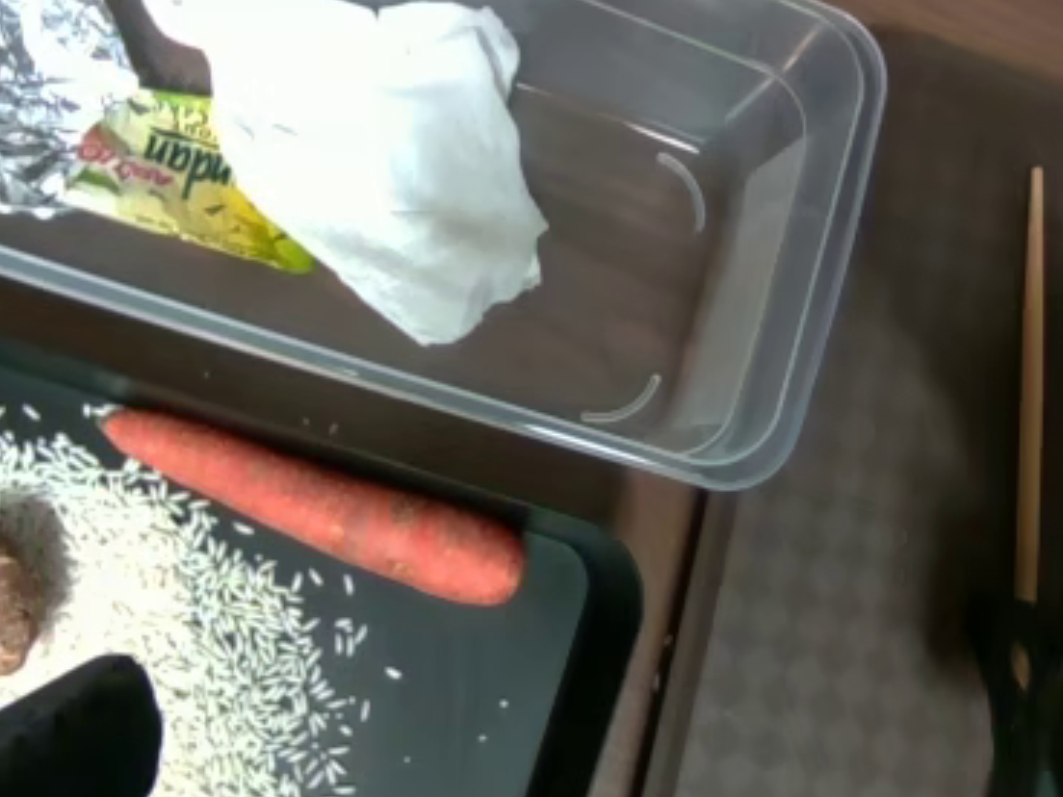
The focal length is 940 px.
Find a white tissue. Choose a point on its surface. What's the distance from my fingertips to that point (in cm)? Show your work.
Where the fingertips would meet: at (595, 700), depth ≈ 9.5 cm
White tissue: at (362, 125), depth ≈ 29.1 cm
Ahead = object depth - fingertip depth = 29.1 - 9.5 = 19.6 cm
Right of the fingertips ≈ -7.4 cm
Down from the fingertips ≈ -10.9 cm
Total distance = √(ahead² + right² + down²) = √(19.6² + (-7.4)² + (-10.9)²) = 23.6 cm
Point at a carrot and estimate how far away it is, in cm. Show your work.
Position in the image: (382, 527)
Edge pixels: (105, 425), (517, 577)
Span in the image = √((517 - 105)² + (577 - 425)²) = 439 px
Real span ≈ 13.4 cm
Depth = focal length · real span / span in the image = 940 · 13.4 / 439 = 28.7 cm
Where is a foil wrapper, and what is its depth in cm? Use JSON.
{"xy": [10, 73], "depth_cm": 28.2}
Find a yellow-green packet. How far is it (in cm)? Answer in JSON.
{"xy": [151, 180], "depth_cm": 29.0}
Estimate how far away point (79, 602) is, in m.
0.287
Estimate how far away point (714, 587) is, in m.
0.323
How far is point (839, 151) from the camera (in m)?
0.253
